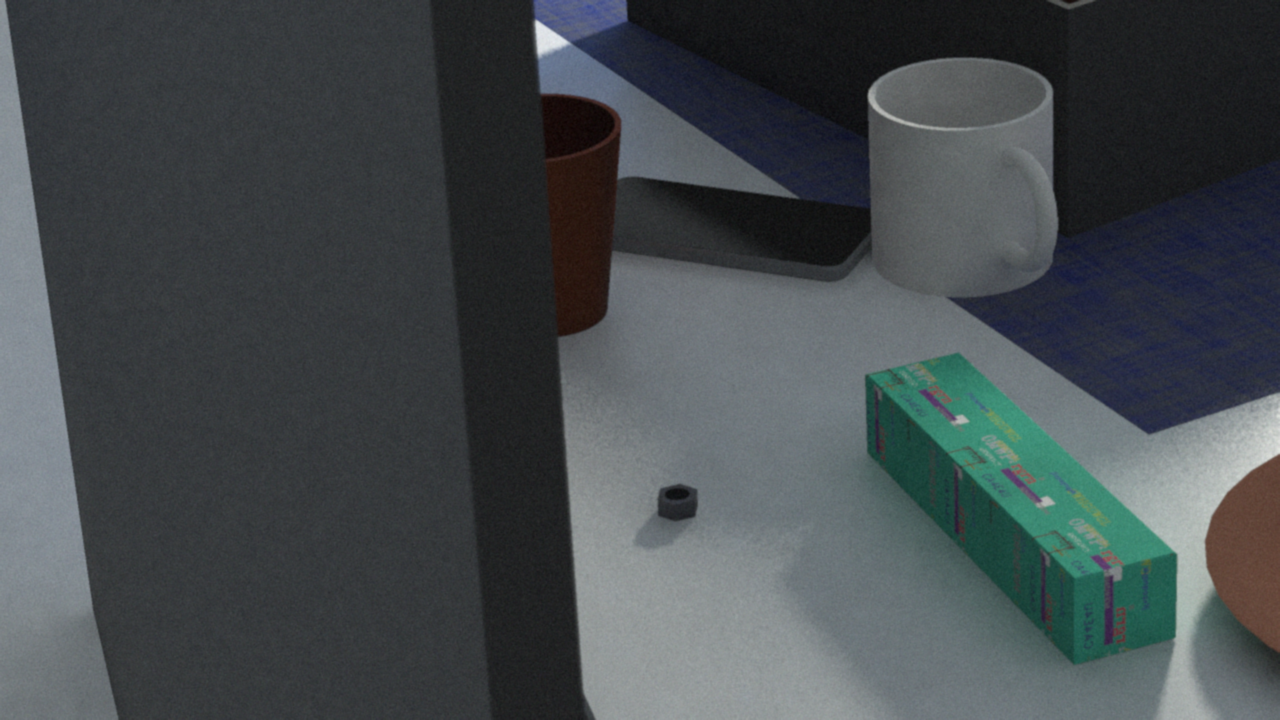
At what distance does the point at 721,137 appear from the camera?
1883mm

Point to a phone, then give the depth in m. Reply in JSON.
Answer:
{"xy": [740, 229], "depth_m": 1.762}

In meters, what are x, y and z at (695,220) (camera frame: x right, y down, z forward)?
(0.027, -0.069, 1.774)

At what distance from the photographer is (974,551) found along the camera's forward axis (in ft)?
4.853

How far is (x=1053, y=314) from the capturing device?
168.0 cm

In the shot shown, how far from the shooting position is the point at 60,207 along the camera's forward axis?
89.41 inches

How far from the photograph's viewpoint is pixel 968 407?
1.520m

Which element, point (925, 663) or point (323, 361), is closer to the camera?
point (323, 361)

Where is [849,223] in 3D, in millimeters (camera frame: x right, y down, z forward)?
(103, -67, 1762)

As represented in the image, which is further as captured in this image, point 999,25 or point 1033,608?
point 999,25

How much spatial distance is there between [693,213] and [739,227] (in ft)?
0.096

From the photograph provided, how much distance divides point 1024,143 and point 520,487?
38.45 inches

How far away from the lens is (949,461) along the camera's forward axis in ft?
4.867

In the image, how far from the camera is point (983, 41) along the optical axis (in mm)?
1761

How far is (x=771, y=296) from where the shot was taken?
5.622ft

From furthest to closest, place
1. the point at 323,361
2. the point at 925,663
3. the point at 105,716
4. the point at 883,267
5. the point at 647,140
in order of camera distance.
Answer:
the point at 105,716, the point at 647,140, the point at 883,267, the point at 925,663, the point at 323,361

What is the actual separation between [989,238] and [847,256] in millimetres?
76

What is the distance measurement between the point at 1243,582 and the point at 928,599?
0.417 feet

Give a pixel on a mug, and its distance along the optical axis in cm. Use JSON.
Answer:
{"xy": [962, 179], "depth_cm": 167.3}
